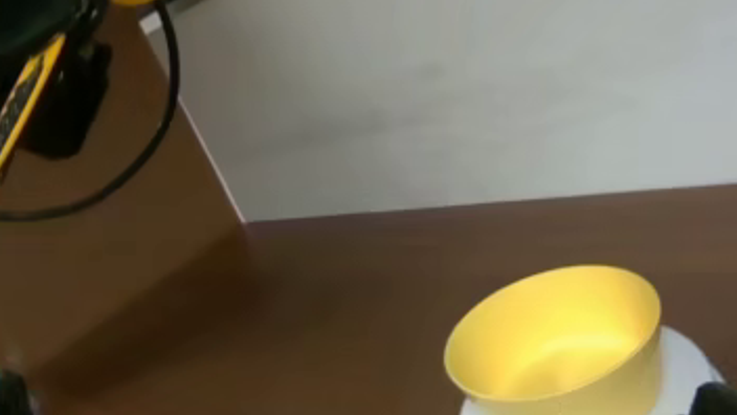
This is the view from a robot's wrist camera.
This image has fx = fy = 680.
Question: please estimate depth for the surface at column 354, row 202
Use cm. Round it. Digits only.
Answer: 97

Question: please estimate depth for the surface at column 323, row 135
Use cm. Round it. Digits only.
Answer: 94

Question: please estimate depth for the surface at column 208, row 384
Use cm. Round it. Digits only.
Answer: 67

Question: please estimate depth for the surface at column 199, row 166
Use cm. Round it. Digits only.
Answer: 114

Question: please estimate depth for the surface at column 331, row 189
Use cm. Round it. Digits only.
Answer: 99

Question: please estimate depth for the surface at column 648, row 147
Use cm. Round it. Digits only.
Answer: 66

